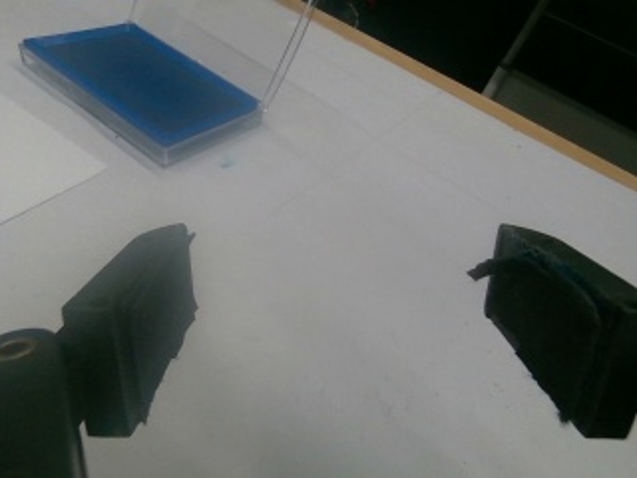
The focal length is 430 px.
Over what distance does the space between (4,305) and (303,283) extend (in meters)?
0.125

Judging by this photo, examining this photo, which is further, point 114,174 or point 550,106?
point 550,106

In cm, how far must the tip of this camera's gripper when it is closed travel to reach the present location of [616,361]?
6.1

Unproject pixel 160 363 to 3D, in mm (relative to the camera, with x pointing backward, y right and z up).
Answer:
(-79, -30, -23)

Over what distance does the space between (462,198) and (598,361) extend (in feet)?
0.808

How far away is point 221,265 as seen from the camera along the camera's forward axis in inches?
8.14

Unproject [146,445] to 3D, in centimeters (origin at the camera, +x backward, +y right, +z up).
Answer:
(-14.4, -5.9, -7.0)

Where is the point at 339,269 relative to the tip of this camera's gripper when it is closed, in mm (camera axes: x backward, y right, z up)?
(-113, 5, -8)

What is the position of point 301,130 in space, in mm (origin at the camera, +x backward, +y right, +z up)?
(-313, -12, 78)

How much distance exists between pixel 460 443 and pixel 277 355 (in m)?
0.083

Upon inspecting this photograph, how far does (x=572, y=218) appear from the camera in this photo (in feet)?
1.072

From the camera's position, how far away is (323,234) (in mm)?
242

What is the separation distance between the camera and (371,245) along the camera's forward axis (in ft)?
0.807

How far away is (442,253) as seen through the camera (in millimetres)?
258

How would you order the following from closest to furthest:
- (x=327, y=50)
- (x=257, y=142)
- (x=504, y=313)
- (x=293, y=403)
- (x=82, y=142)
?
(x=504, y=313), (x=293, y=403), (x=82, y=142), (x=257, y=142), (x=327, y=50)

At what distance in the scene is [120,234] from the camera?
203 mm

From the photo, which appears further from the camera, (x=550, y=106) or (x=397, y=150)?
(x=550, y=106)

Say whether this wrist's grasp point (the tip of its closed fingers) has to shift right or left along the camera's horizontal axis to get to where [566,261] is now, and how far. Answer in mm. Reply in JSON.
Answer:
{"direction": "right", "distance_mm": 40}

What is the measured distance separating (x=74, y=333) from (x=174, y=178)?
0.616 ft

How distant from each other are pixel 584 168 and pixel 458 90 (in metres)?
0.167

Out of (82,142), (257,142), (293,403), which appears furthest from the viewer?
(257,142)

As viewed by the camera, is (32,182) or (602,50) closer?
(32,182)

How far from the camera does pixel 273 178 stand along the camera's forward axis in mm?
264

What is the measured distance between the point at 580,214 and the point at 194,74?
0.304 m

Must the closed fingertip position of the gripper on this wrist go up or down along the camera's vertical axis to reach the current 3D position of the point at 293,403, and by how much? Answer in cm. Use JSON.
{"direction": "down", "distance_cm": 5.6}

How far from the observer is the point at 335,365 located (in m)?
0.186

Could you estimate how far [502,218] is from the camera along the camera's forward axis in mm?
302
